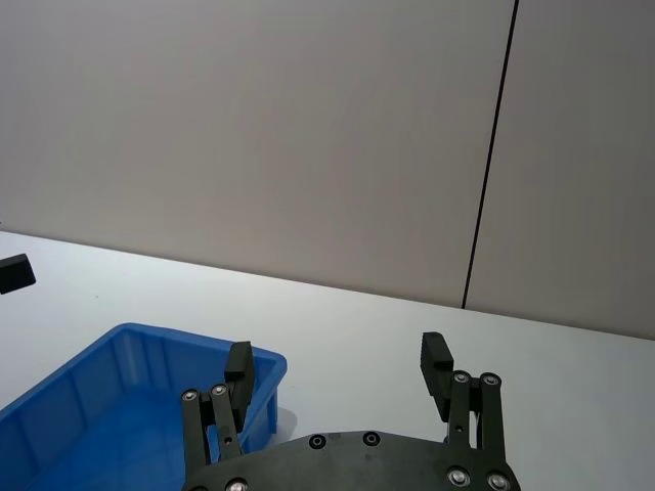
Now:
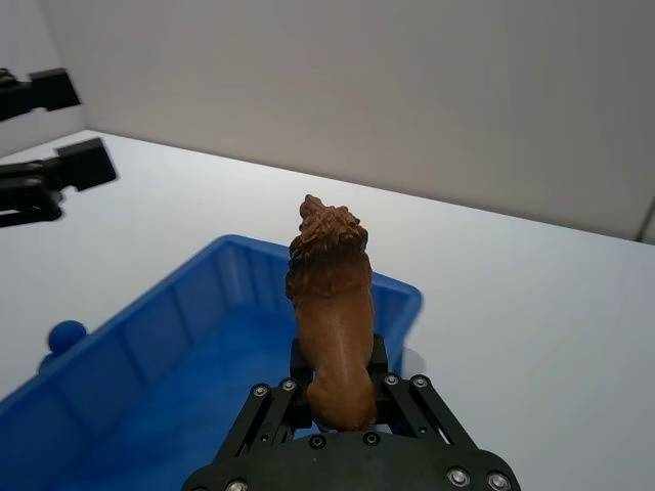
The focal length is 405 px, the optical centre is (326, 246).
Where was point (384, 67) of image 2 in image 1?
[262, 179]
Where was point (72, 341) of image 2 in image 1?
out of view
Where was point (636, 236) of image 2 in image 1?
[461, 305]
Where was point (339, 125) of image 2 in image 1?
[228, 223]
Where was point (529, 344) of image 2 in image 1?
[379, 394]
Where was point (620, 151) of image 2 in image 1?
[436, 243]
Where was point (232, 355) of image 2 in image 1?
[127, 433]
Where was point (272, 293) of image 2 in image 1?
[165, 372]
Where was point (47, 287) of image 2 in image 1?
out of view
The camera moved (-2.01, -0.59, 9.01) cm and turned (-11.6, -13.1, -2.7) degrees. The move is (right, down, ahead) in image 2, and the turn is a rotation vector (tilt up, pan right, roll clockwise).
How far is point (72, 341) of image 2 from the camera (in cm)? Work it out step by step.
Match in image 1: out of view, so can't triangulate
Depth ≈ 28.9 cm
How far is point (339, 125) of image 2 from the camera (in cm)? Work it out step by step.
Match in image 1: (228, 223)
Lens distortion: small
With the camera's turn undone = (228, 223) rotated by (11.6, 13.1, 2.7) degrees = (324, 138)
Disparity in x = 324 - 339 = -15 px
Pixels from centre = 324 - 326 = -2 px
Depth = (focal length * move right - pixels from centre * move ahead) / disparity = (405 * (-2.01) - (-2) * 9.01) / (-15) = (-814.05 - (-18.02)) / (-15) = -796.03 / (-15) = 53.1 cm
